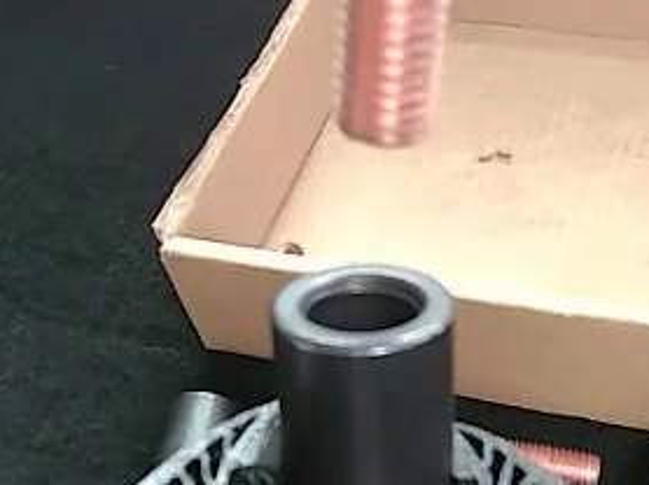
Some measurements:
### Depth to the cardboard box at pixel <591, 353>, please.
Approximately 10.3 inches.

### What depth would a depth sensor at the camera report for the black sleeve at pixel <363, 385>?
Approximately 4.4 inches.

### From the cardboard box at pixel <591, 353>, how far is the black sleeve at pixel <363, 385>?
Approximately 6.4 inches.

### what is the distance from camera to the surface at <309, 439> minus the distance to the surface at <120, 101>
Approximately -11.4 inches.

